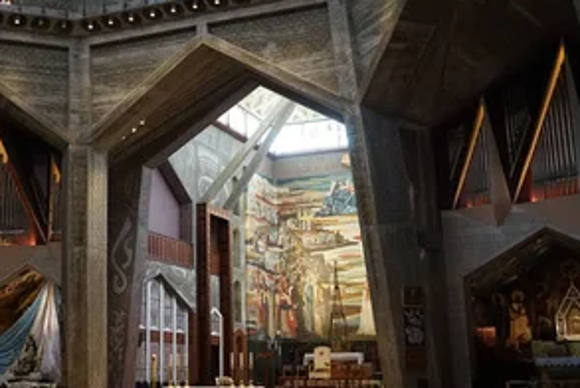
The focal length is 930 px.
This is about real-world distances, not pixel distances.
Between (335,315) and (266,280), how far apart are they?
2.70m

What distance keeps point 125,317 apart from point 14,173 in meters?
4.17

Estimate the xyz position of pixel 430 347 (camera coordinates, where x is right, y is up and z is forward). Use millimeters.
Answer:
(2496, -2740, 17363)

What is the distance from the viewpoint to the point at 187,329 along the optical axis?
26779mm

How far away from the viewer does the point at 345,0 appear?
57.6 feet

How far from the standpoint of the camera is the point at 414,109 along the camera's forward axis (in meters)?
18.0

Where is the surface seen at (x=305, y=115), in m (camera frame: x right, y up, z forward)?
(0.59, 2.98, 35.37)

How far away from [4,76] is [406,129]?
8.41m

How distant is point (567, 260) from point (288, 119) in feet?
56.3

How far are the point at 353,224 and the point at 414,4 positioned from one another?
61.2ft

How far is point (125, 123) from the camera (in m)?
19.5

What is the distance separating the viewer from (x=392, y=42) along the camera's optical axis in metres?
16.4

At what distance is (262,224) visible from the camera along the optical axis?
108ft

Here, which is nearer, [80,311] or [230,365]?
[80,311]

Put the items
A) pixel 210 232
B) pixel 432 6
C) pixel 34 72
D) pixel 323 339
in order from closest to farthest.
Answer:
pixel 432 6 < pixel 34 72 < pixel 210 232 < pixel 323 339

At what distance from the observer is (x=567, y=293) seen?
58.3 ft

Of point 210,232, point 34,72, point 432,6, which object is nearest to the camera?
point 432,6

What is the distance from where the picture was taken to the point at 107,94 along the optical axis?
19455mm

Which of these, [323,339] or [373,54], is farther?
[323,339]

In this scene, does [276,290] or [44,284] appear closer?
[44,284]

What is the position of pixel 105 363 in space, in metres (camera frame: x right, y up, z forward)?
(-3.78, -3.47, 19.02)

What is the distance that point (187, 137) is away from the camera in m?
21.5

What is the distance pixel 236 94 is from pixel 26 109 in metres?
4.76
